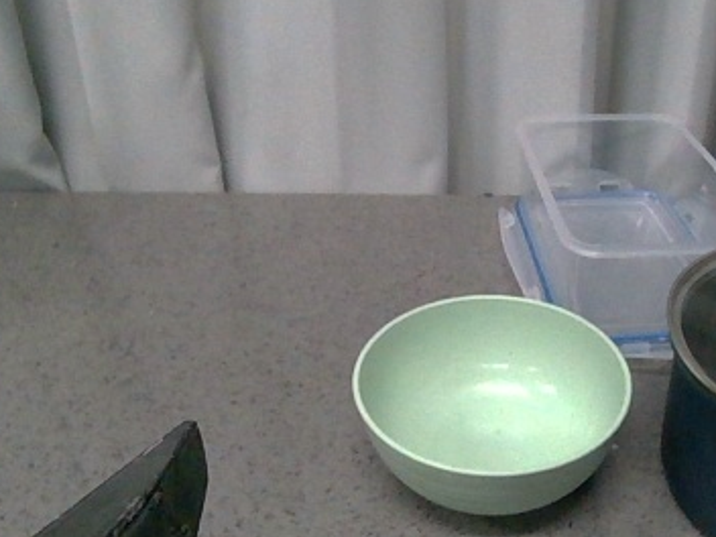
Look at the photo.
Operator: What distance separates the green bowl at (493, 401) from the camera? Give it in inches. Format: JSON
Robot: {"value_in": 17.7}
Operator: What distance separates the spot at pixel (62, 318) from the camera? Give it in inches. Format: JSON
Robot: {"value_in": 22.8}
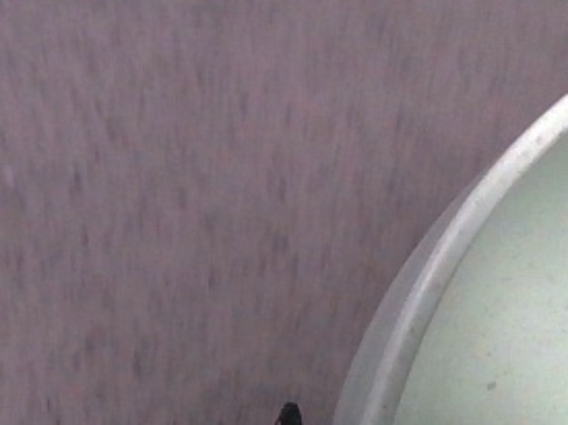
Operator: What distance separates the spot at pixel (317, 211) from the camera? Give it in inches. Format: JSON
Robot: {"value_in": 10.0}
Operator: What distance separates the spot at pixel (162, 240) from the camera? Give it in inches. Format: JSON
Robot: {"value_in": 9.3}
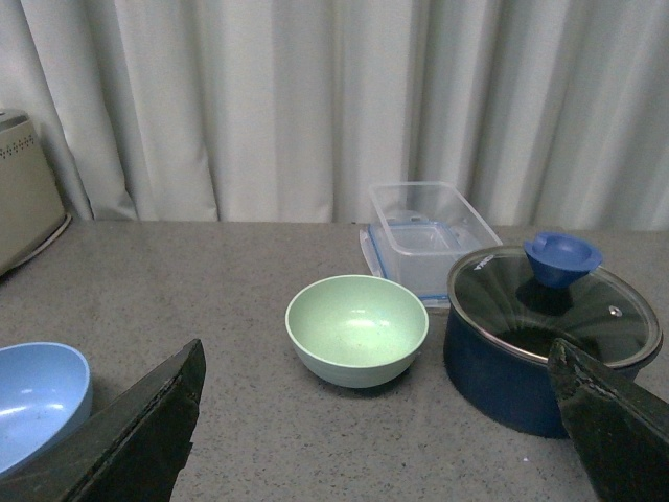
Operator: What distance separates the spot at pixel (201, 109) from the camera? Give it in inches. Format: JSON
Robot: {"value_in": 24.4}
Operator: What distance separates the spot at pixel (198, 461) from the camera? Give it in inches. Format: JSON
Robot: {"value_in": 13.1}
